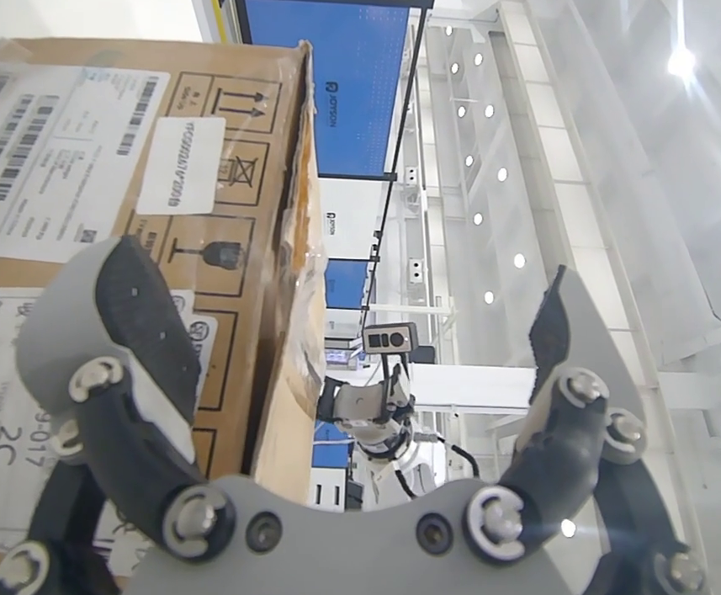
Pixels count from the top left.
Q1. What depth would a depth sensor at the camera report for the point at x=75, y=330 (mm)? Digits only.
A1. 82

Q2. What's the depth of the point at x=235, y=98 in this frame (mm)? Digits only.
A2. 170

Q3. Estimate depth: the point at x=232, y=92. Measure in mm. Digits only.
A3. 171

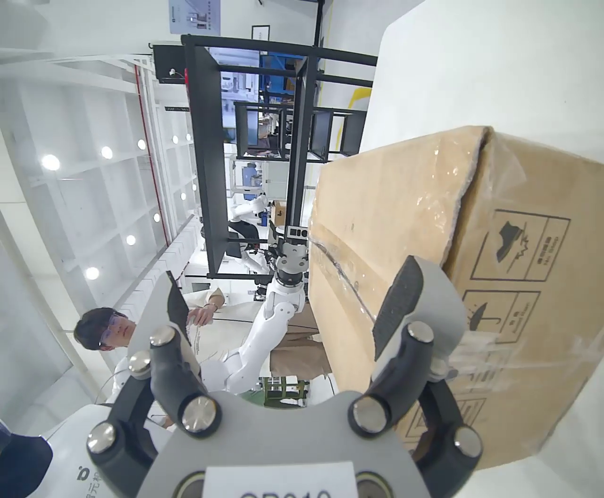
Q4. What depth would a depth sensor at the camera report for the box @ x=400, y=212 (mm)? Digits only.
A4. 139

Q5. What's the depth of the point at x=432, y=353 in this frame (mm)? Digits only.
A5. 68

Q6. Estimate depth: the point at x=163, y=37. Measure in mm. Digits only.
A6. 2936

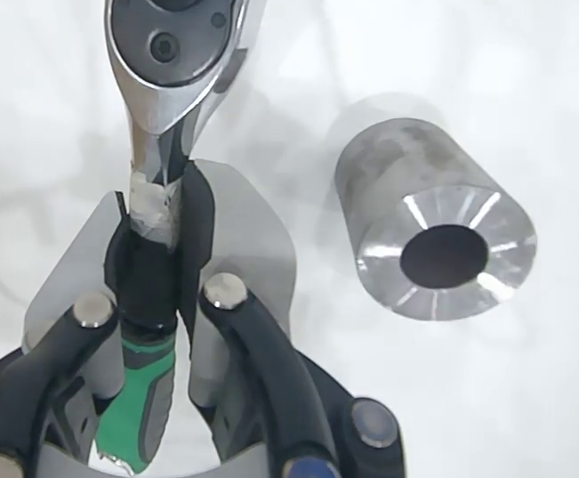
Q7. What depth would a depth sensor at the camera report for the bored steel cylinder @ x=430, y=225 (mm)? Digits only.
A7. 107

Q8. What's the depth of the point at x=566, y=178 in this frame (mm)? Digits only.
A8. 154

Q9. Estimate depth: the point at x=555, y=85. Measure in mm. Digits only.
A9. 137

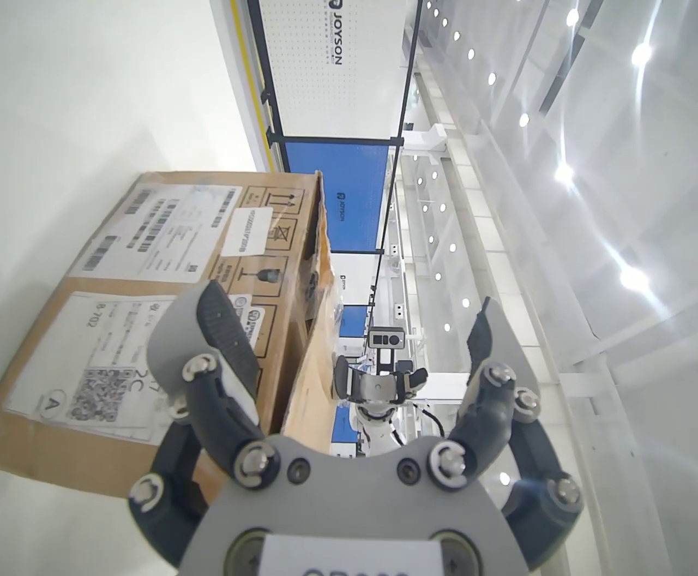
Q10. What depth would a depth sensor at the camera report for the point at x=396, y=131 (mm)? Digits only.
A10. 2156

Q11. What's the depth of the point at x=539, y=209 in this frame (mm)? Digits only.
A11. 4901

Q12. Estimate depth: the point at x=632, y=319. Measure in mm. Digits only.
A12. 3568

